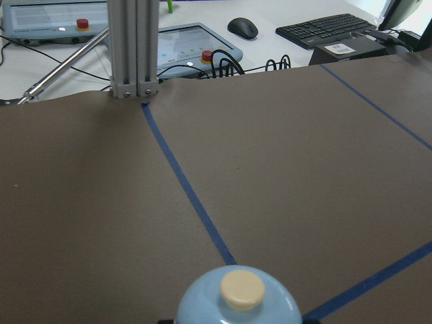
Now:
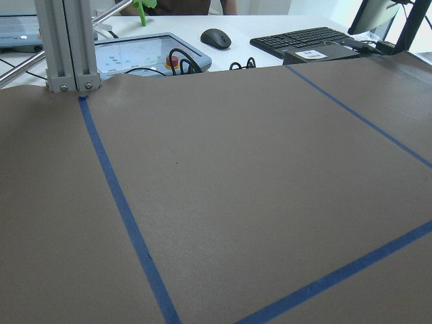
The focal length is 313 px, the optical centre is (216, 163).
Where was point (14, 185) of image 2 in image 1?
out of view
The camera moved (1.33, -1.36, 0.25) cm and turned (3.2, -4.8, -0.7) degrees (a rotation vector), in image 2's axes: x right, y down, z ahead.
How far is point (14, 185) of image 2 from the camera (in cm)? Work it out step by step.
In image 1: out of view, so can't triangulate
Estimated depth ≈ 29.6 cm
